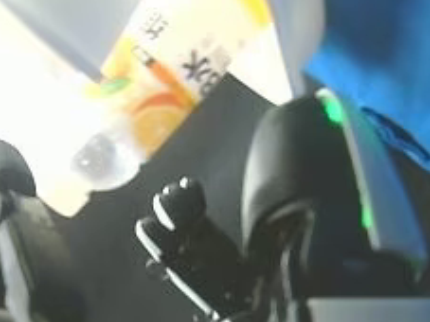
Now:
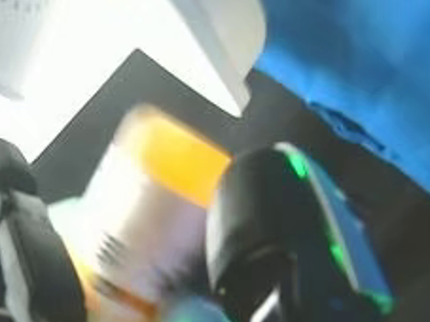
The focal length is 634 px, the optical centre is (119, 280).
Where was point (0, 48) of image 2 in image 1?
[91, 27]
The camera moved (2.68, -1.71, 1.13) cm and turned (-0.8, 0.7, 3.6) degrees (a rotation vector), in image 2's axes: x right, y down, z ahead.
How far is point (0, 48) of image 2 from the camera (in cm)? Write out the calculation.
Match in image 1: (91, 27)
Lens distortion: small
With the camera's turn undone = (91, 27) rotated by (0.8, -0.7, -3.6) degrees = (67, 19)
Disparity in x = 67 - 0 = 67 px
Pixels from centre = 67 - 119 = -52 px
Depth = (focal length × move right - pixels from centre × move ahead) / disparity = (634 × 2.68 - (-52) × 1.13) / 67 = (1699.12 - (-58.76)) / 67 = 1757.88 / 67 = 26.2 cm
